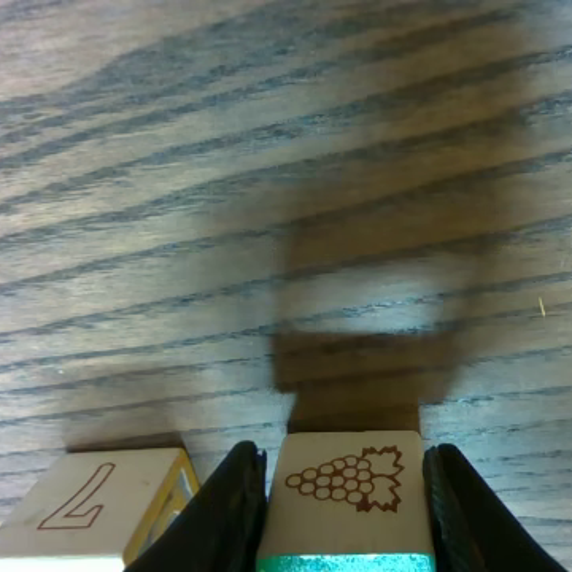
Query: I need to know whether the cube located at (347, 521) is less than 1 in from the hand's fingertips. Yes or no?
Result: Yes.
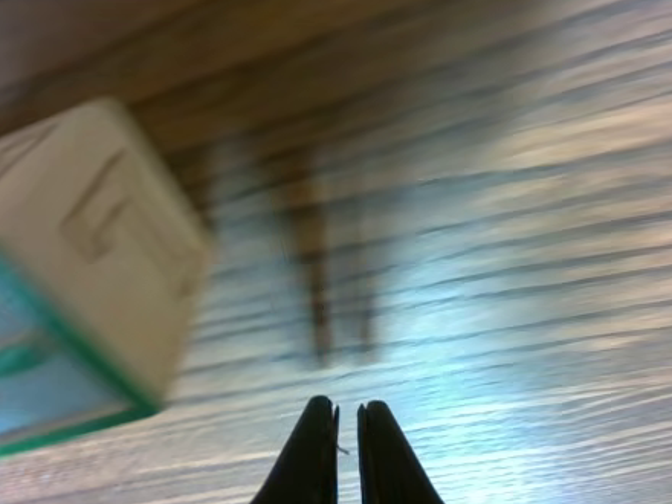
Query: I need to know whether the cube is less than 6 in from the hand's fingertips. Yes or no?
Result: Yes.
